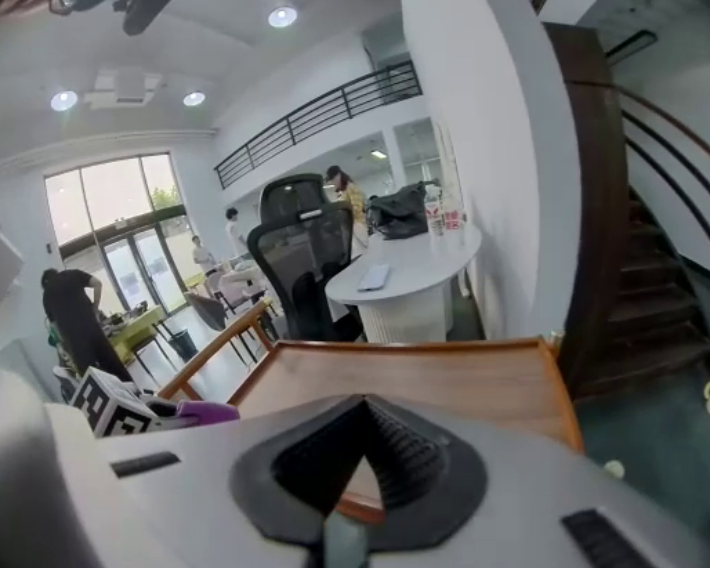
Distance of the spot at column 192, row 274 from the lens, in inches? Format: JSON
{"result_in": 183.9}

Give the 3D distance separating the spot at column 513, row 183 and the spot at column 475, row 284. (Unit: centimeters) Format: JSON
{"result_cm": 112.5}

